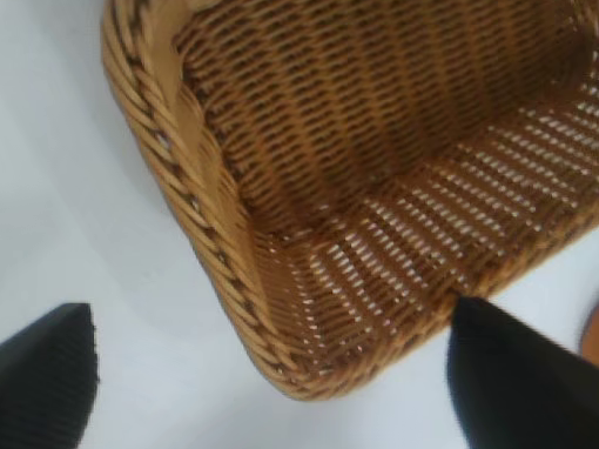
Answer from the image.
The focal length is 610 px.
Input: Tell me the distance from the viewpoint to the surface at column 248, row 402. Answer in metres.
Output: 0.369 m
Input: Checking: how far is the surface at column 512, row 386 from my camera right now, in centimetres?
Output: 9.9 cm
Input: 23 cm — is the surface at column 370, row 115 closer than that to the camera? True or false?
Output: False
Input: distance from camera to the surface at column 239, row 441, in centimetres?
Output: 37.7 cm
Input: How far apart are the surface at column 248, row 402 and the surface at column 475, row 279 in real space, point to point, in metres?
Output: 0.168 m
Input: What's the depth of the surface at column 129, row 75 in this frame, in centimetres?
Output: 17.8 cm
